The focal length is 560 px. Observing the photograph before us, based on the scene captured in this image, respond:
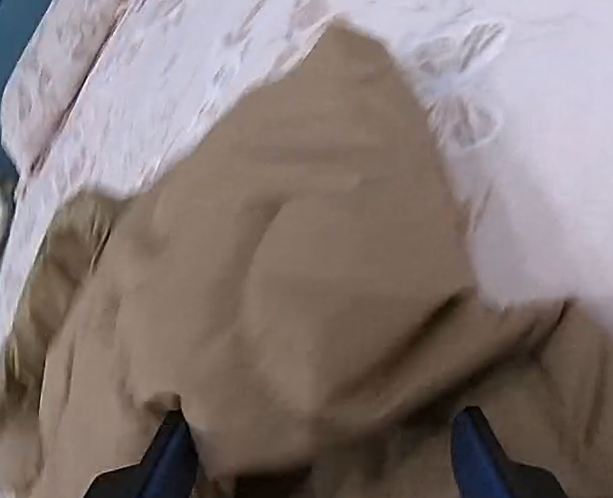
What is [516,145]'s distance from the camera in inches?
6.34

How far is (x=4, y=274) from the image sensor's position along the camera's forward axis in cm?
110.8

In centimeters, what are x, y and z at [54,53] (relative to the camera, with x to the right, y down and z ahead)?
(-57.9, -45.2, 113.3)

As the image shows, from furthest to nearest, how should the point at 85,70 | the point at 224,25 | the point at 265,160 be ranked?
the point at 85,70 → the point at 224,25 → the point at 265,160

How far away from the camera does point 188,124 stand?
421 mm

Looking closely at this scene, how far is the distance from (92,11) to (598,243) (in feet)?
4.010

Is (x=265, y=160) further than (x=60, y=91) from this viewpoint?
No

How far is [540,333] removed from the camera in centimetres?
12.0

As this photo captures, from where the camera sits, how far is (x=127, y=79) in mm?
723

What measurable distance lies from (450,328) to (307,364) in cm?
3.3

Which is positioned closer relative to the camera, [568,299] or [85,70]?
[568,299]

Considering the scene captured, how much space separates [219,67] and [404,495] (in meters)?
0.366

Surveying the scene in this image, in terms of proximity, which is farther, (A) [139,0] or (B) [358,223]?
(A) [139,0]

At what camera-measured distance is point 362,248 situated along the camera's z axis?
0.446 ft

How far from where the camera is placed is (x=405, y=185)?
150mm

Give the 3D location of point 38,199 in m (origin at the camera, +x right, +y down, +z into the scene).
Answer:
(-0.545, -0.105, 1.038)

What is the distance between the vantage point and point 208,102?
40.3 centimetres

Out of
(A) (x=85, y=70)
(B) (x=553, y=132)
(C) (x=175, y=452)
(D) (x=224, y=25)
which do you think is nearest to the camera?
(C) (x=175, y=452)

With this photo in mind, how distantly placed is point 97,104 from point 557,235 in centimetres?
88.0

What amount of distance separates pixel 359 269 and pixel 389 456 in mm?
49

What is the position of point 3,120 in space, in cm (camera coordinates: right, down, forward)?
(-77.1, -33.2, 124.1)

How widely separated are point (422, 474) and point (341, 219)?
0.068 metres

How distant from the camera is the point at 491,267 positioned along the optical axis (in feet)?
0.502
